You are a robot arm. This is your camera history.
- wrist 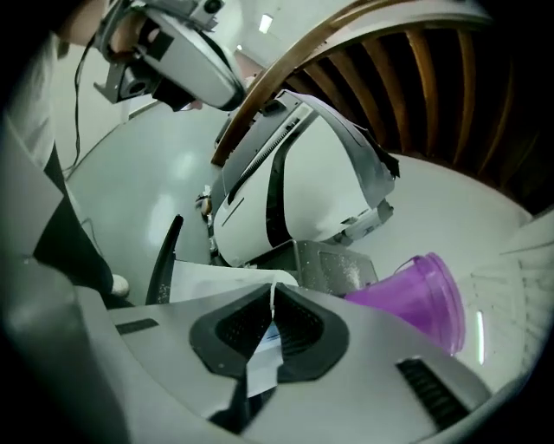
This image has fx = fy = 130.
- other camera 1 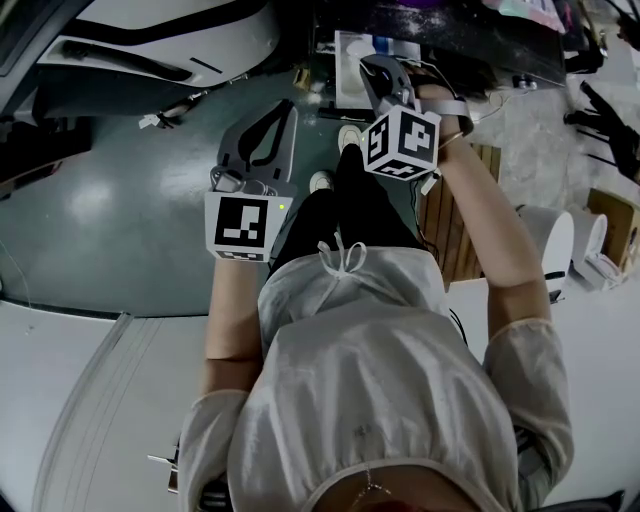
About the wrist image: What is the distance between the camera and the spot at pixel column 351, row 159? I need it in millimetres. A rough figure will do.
307 mm
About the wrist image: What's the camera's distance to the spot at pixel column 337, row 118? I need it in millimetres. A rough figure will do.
331 mm
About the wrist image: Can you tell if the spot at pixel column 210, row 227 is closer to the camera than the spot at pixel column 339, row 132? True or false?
false
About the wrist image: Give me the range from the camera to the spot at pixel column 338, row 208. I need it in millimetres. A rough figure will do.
391 mm
